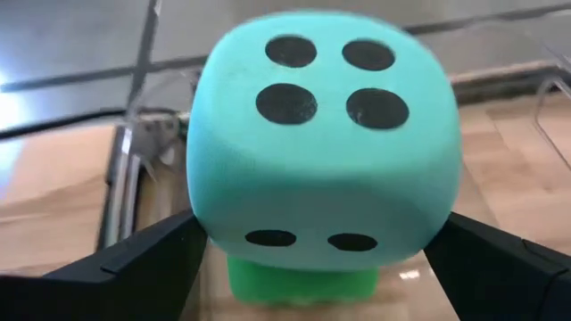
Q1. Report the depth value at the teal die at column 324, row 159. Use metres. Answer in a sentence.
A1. The range from the camera to the teal die at column 324, row 159 is 0.067 m.

